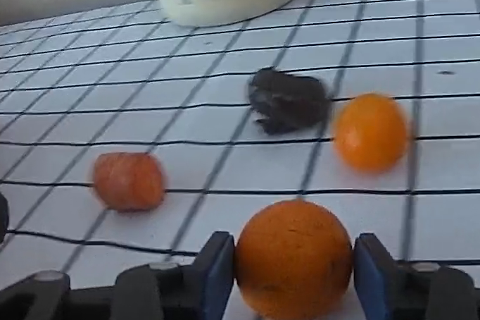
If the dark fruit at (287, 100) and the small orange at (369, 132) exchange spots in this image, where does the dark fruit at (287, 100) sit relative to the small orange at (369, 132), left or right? right
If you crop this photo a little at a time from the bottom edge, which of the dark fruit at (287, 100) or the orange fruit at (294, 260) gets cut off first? the orange fruit
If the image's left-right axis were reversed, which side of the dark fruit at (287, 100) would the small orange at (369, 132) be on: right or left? left
